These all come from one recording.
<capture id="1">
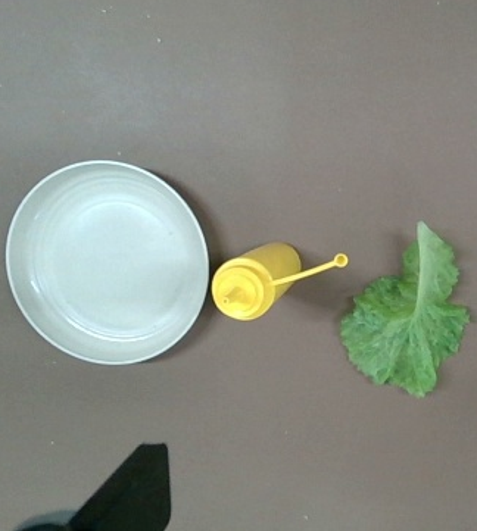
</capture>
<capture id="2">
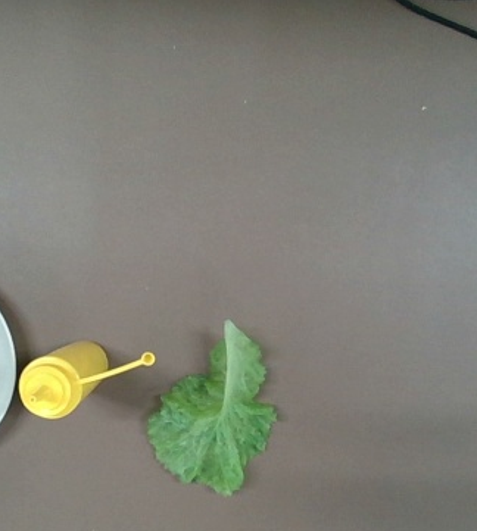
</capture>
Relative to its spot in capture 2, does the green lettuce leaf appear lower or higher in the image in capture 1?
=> higher
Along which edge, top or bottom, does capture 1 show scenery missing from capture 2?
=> bottom
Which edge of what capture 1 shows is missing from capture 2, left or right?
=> left
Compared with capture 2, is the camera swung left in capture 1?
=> yes
